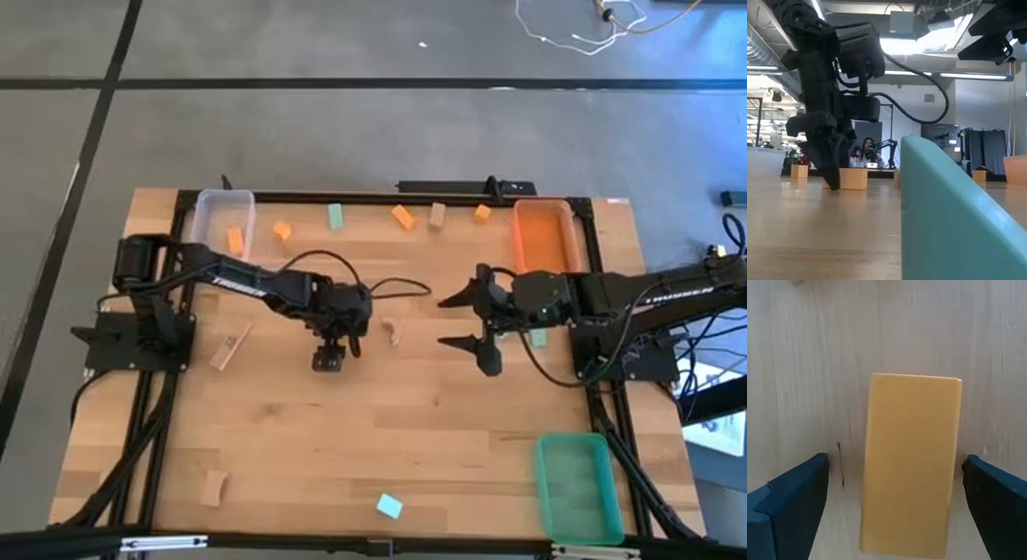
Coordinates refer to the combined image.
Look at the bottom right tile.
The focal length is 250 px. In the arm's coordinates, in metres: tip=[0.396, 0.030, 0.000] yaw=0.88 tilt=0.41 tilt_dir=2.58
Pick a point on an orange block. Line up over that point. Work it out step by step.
Orange block: pixel (909, 463)
Where the gripper would land: (896, 466)
Offset right in the image ≈ 0.004 m
Offset up in the image ≈ 0.005 m
Image right, in the arm's axes = (cos(yaw), sin(yaw)) = (cos(0.88), sin(0.88)) = (0.637, 0.771)
Image up, in the arm's axes = (-sin(yaw), cos(yaw)) = (-0.771, 0.637)
Move = offset right × image right + offset up × image up = 0.004 × (0.637, 0.771) + 0.005 × (-0.771, 0.637) = (-0.001, 0.006) m
New position = tip + move = (0.396, 0.030) + (-0.001, 0.006) = (0.395, 0.036) m
Length of the move = √((-0.001)² + 0.006²) = 0.006 m
Lined up to begin with (within 0.02 m)? 0.006 < 0.02, so yes
